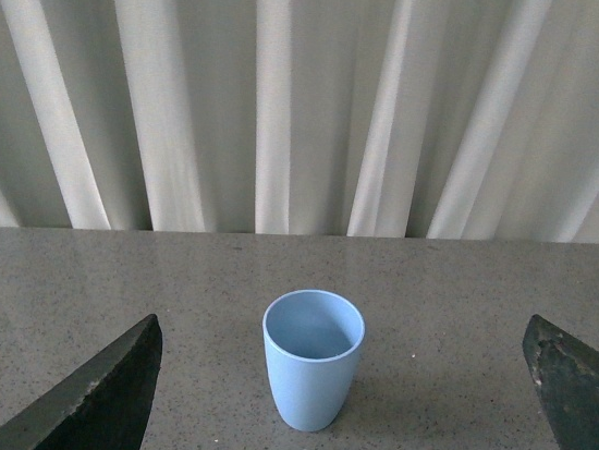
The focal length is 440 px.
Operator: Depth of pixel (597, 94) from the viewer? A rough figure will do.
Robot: 55 cm
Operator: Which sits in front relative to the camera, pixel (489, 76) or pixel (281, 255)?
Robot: Pixel (489, 76)
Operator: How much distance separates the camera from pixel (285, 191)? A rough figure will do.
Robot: 60 cm
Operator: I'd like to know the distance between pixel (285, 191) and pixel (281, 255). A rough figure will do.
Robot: 9 cm
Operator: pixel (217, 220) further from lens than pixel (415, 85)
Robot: Yes
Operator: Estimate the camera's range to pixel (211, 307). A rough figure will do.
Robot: 50 cm
